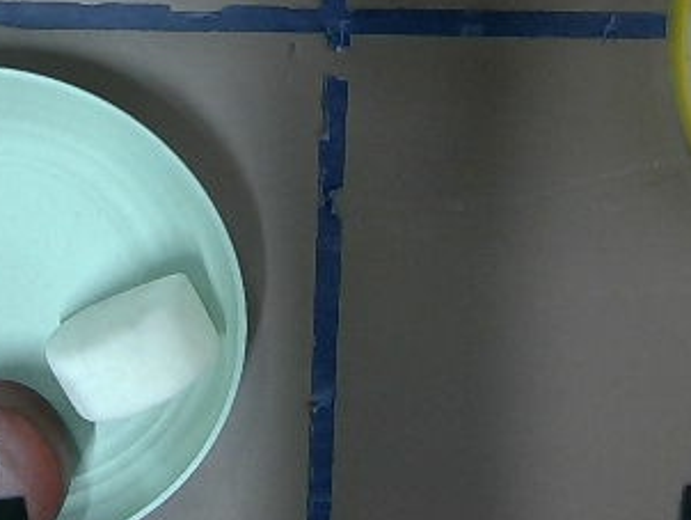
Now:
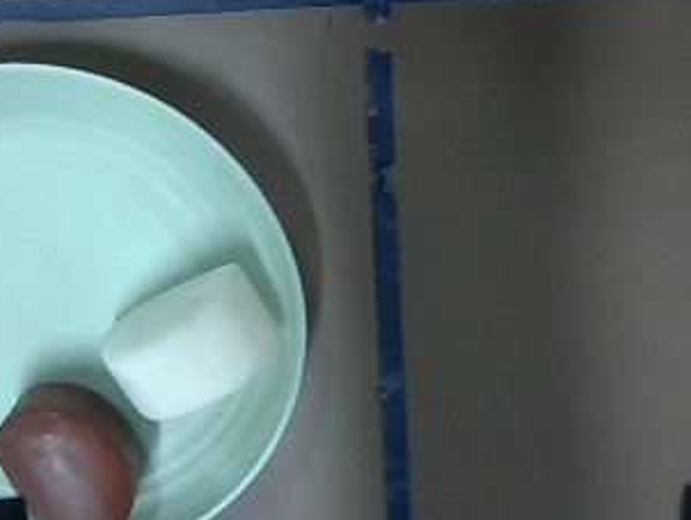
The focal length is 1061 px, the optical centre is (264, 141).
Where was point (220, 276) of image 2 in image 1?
[168, 284]
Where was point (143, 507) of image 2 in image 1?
[72, 506]
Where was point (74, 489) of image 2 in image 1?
[8, 484]
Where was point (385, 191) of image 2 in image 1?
[332, 212]
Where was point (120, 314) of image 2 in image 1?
[66, 316]
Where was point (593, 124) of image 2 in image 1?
[532, 163]
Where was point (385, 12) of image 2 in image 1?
[345, 42]
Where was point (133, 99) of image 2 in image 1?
[97, 108]
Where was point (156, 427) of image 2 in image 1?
[92, 427]
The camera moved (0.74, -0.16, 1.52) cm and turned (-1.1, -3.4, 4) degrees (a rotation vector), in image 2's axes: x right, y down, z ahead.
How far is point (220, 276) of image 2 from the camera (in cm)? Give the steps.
Match in image 1: (168, 284)
Lens distortion: small
Without the rotation = (168, 284) rotated by (1.1, 3.4, -4) degrees = (241, 267)
Parallax in x = 241 - 220 = 21 px
Pixels from centre = 241 - 264 = -23 px
Depth = (focal length * move right - pixels from centre * move ahead) / parallax = (1061 * 0.74 - (-23) * 1.52) / 21 = (785.14 - (-34.96)) / 21 = 820.1 / 21 = 39.1 cm
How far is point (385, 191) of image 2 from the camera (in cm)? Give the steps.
Match in image 1: (332, 212)
Lens distortion: small
Without the rotation = (332, 212) rotated by (1.1, 3.4, -4) degrees = (399, 185)
Parallax in x = 399 - 385 = 14 px
Pixels from centre = 399 - 264 = 135 px
Depth = (focal length * move right - pixels from centre * move ahead) / parallax = (1061 * 0.74 - 135 * 1.52) / 14 = (785.14 - 205.2) / 14 = 579.94 / 14 = 41.4 cm
